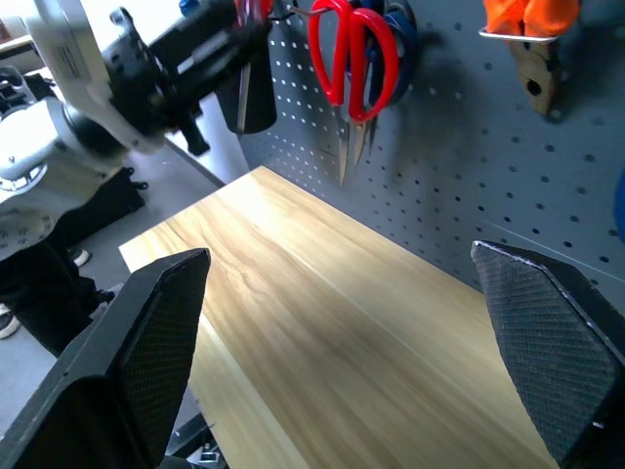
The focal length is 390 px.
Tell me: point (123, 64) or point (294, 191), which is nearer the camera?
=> Point (123, 64).
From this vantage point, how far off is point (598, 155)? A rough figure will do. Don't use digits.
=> Two hundred thirty-five millimetres.
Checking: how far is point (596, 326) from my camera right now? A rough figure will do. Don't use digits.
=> Sixty-two millimetres.
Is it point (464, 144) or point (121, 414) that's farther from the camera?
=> Point (464, 144).
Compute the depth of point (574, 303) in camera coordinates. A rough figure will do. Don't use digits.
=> Sixty-seven millimetres.
